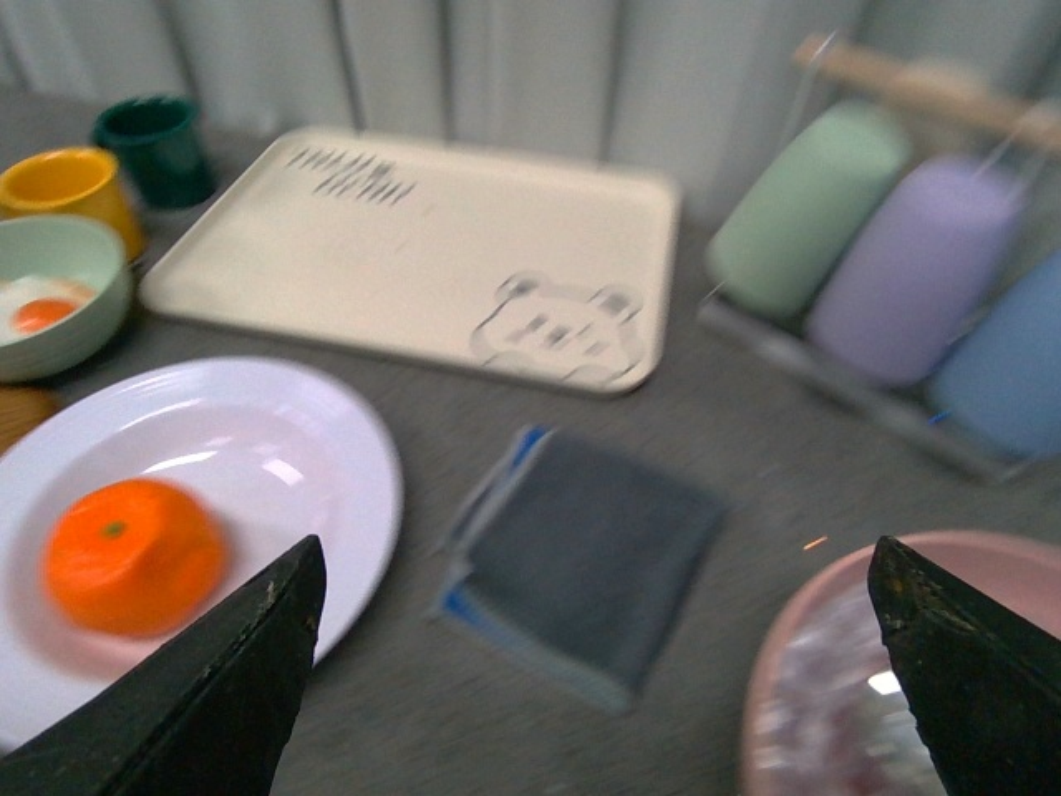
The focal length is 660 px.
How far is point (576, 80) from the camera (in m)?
0.535
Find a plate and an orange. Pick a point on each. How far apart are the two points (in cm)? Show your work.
Plate: pixel (285, 451), depth: about 38.9 cm
Orange: pixel (135, 554), depth: about 28.8 cm
Gap in the image plane: about 4.9 cm
Depth gap = 38.9 - 28.8 = 10.1 cm
Straight-line distance = sqrt(gap in the image plane^2 + depth gap^2) = sqrt(4.9^2 + 10.1^2) = 11.2 cm
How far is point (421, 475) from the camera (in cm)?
39.4
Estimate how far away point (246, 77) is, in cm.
62.0
